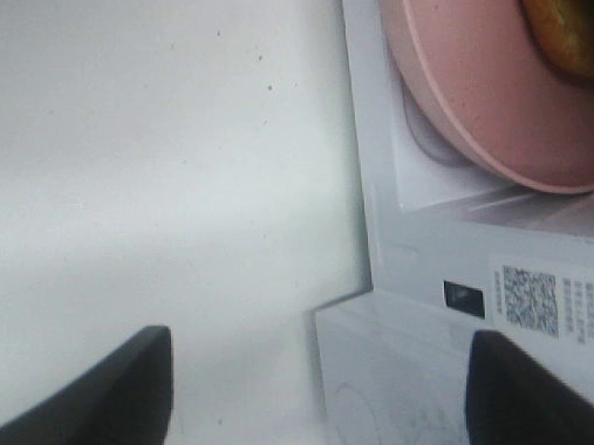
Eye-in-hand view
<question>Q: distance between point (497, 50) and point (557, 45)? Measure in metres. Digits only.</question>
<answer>0.026</answer>
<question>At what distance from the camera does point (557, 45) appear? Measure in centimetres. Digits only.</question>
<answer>25.8</answer>
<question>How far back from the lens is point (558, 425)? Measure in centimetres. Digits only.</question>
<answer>8.4</answer>
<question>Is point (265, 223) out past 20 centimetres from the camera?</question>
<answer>yes</answer>
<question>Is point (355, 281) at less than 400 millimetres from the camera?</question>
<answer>yes</answer>
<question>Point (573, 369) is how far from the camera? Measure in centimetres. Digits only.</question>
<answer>18.1</answer>
